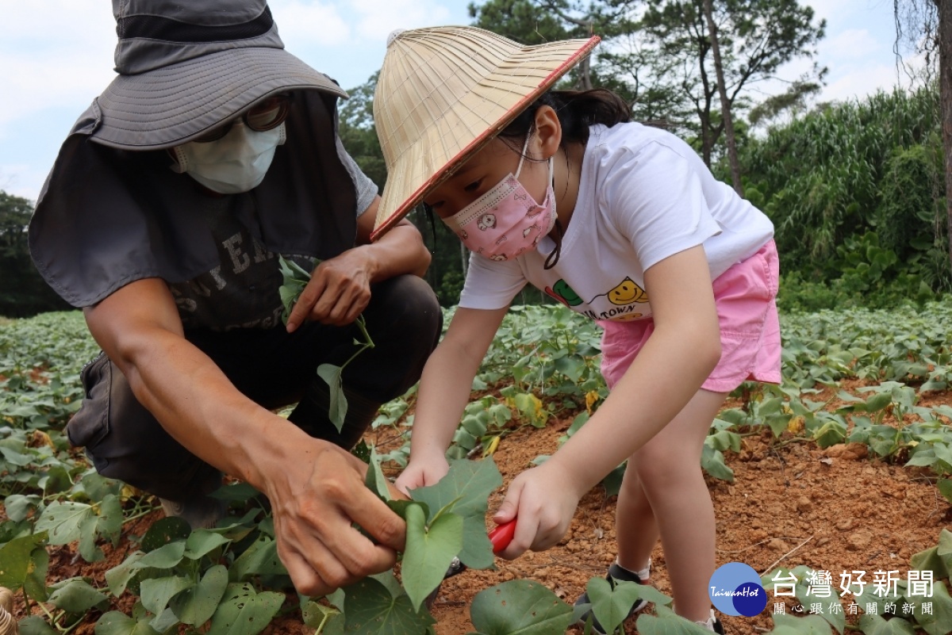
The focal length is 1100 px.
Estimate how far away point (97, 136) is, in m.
1.182
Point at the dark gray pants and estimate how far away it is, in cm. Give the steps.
Location: (263, 384)
Edge pixels: (75, 444), (441, 324)
Apparent span = √((441 − 75)² + (444 − 324)²) = 385 px
Physical span ≈ 52.4 cm
Depth = focal length × physical span / apparent span = 1100 × 52.4 / 385 = 149.7 cm
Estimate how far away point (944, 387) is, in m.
1.938
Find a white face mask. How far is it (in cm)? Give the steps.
Location: (230, 158)
Edge pixels: (175, 171), (284, 142)
Apparent span = √((284 − 175)² + (171 − 142)²) = 113 px
Physical span ≈ 13.1 cm
Depth = focal length × physical span / apparent span = 1100 × 13.1 / 113 = 127.5 cm
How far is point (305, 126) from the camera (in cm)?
138.6
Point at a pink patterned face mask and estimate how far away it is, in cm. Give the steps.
Location: (505, 218)
Edge pixels: (462, 242), (553, 191)
Apparent span = √((553 − 462)² + (242 − 191)²) = 104 px
Physical span ≈ 11.6 cm
Depth = focal length × physical span / apparent span = 1100 × 11.6 / 104 = 122.7 cm
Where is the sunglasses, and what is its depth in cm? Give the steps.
Location: (255, 118)
Edge pixels: (195, 142), (290, 104)
Apparent span = √((290 − 195)² + (142 − 104)²) = 102 px
Physical span ≈ 11.8 cm
Depth = focal length × physical span / apparent span = 1100 × 11.8 / 102 = 127.3 cm
